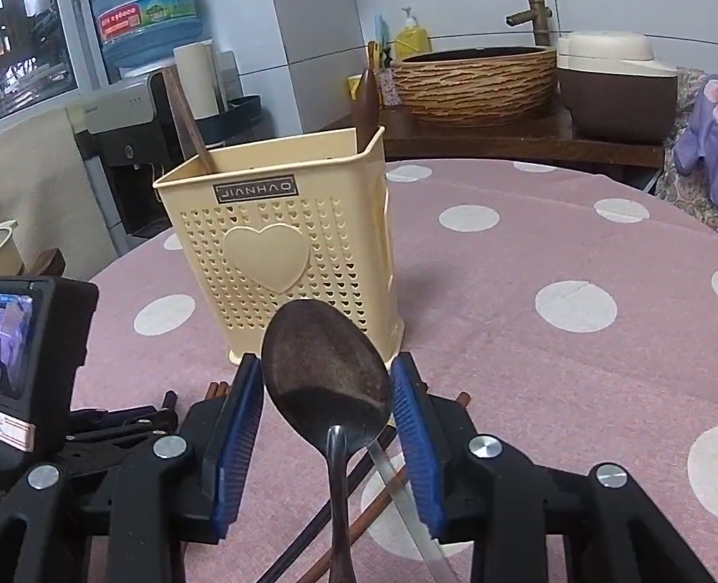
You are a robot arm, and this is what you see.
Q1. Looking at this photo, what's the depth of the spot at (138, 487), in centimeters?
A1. around 6.3 centimeters

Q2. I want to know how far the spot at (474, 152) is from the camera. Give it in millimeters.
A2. around 758 millimeters

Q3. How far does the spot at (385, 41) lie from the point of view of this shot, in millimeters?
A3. around 1112 millimeters

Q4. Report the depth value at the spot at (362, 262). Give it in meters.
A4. around 0.251 meters

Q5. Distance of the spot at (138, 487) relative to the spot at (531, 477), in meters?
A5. around 0.070 meters

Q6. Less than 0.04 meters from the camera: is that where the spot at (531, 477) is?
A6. no

